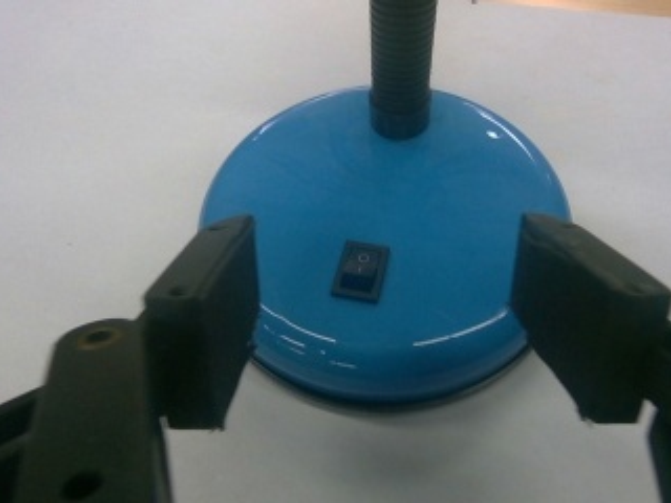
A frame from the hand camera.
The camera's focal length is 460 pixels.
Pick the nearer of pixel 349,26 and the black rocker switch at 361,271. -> black rocker switch at 361,271
